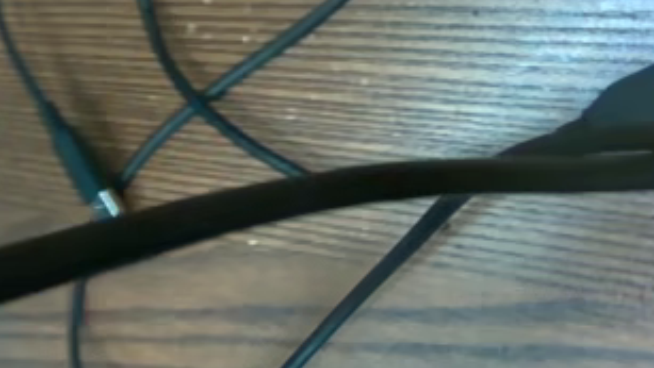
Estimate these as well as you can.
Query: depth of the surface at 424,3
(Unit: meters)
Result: 0.20 meters.
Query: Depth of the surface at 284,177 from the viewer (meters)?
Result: 0.21 meters.
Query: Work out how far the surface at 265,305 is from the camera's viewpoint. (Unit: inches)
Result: 9 inches.
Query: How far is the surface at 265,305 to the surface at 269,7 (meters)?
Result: 0.09 meters.
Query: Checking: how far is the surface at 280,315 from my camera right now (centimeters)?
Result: 22 centimeters.
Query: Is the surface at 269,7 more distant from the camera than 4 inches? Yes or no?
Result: Yes.
